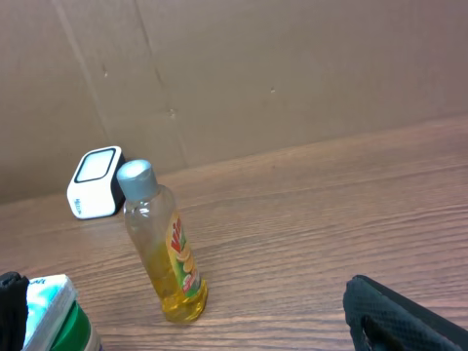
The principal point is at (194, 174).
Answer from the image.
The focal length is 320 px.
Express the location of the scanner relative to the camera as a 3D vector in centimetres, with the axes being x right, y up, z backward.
-17.1, -1.5, -55.1
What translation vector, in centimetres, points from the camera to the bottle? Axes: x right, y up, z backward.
-2.6, -6.1, -28.0
